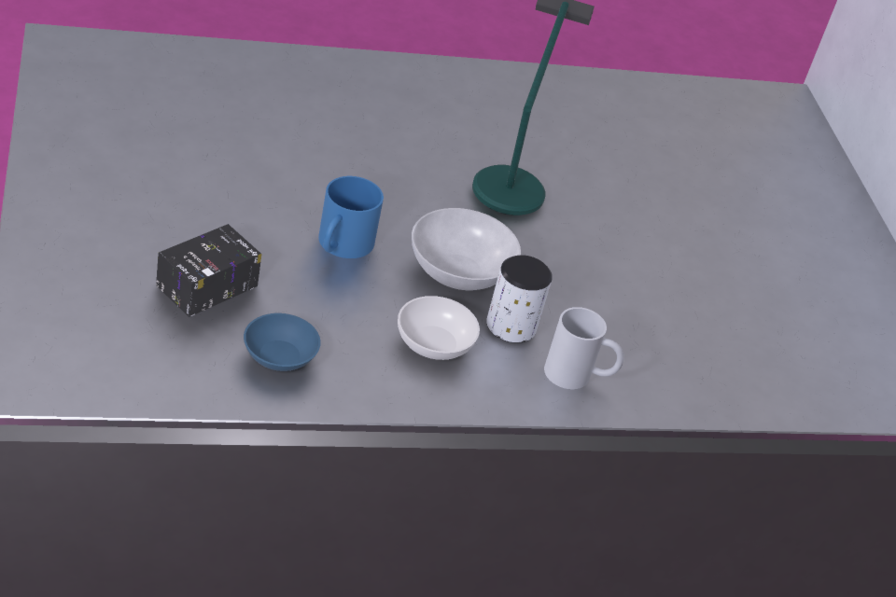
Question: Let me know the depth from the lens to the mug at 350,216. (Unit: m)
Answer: 2.12m.

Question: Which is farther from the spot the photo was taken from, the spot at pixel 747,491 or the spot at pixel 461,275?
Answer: The spot at pixel 461,275.

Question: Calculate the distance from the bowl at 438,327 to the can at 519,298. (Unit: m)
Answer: 0.13m.

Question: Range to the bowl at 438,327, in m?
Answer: 2.09m.

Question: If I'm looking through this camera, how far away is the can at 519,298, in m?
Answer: 2.04m.

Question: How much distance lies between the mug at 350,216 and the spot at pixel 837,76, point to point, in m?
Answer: 1.07m.

